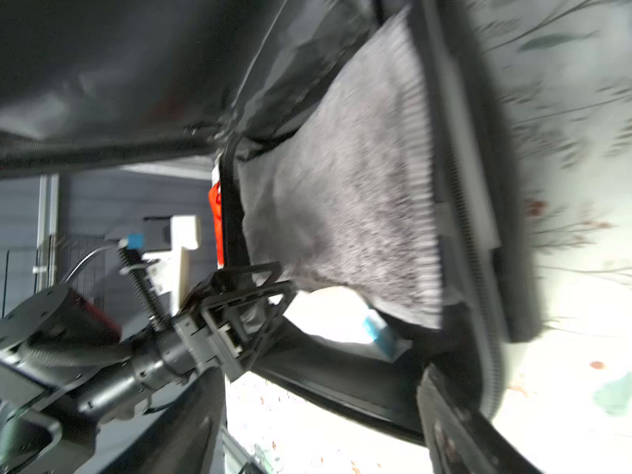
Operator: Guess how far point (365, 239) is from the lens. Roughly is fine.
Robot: 9 in.
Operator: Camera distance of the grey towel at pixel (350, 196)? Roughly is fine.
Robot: 10 in.
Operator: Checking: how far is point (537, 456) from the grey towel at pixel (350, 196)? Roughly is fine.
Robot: 9 in.
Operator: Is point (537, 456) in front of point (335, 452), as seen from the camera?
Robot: Yep.
